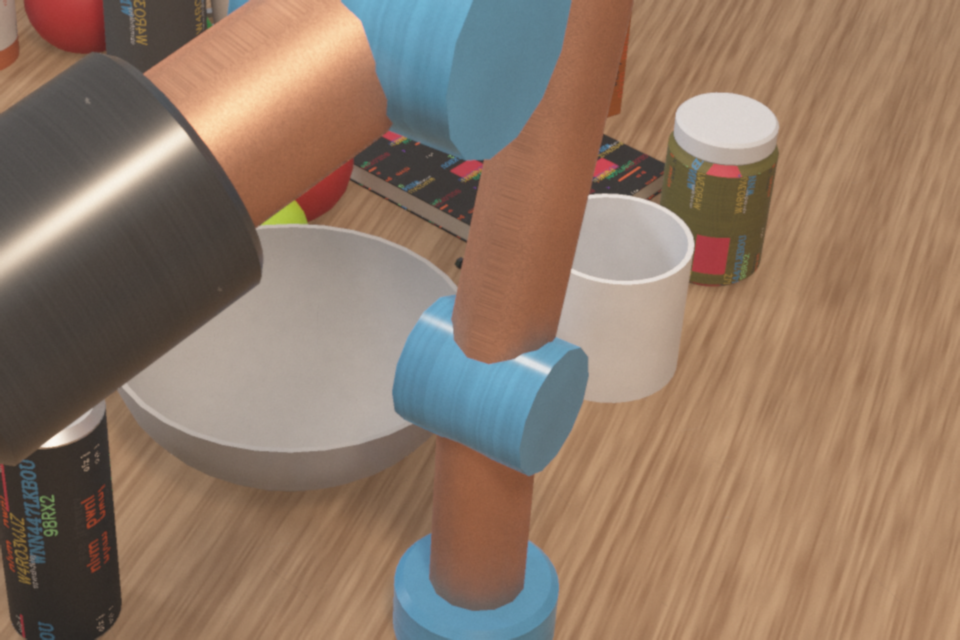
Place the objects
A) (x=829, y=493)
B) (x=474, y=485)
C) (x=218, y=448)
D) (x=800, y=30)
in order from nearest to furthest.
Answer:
(x=474, y=485), (x=218, y=448), (x=829, y=493), (x=800, y=30)

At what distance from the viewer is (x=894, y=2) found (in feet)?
4.890

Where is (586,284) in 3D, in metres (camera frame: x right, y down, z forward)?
(0.057, -0.019, 1.052)

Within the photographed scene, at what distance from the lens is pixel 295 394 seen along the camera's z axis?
1083 mm

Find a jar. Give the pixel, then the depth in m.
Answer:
(722, 182), 1.137 m

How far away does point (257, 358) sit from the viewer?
3.614 ft

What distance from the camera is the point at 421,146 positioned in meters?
1.269

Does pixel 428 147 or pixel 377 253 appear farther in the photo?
pixel 428 147

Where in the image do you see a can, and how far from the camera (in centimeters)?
[62, 536], 88.4 centimeters

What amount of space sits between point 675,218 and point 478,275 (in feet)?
0.973

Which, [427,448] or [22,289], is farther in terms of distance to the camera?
[427,448]

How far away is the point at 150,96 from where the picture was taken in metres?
0.446

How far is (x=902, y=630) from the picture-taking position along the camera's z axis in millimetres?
971

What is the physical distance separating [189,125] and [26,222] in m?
0.043

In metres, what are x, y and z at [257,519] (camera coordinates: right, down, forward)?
(-0.114, 0.102, 1.009)

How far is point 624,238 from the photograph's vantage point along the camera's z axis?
44.45 inches

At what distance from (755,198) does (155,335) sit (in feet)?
2.424

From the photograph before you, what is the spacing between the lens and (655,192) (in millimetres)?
1266

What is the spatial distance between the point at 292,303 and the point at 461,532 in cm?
26.6
